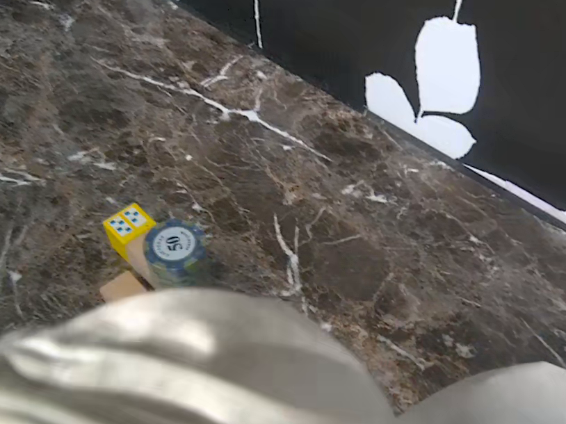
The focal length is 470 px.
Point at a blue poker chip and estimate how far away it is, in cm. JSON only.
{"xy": [174, 241], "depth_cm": 30.6}
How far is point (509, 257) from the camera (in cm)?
42.0
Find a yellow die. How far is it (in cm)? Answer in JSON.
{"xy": [128, 224], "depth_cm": 35.6}
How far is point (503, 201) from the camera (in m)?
0.459
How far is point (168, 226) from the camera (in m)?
0.312
